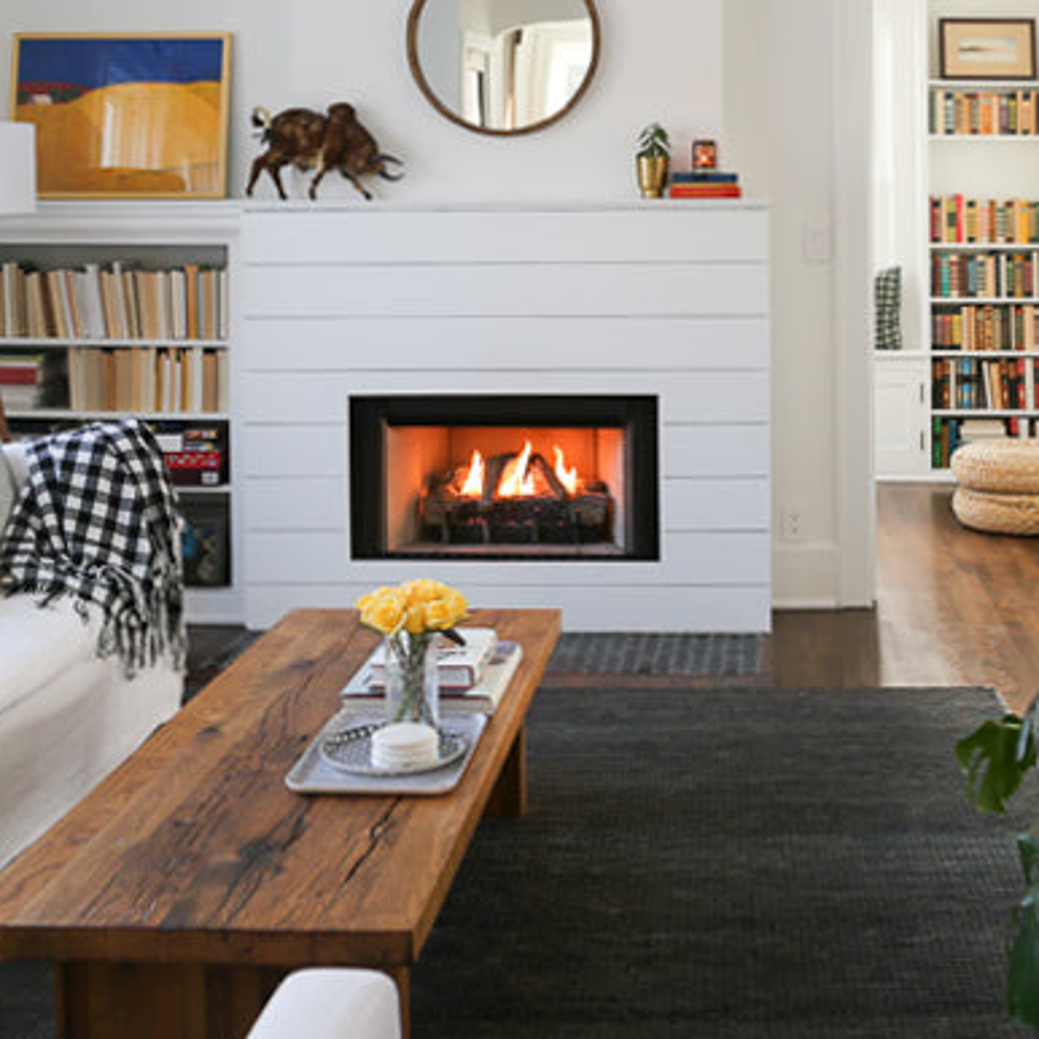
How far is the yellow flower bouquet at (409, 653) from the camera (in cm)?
266.4
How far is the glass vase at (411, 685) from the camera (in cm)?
267.0
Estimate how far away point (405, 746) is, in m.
2.553
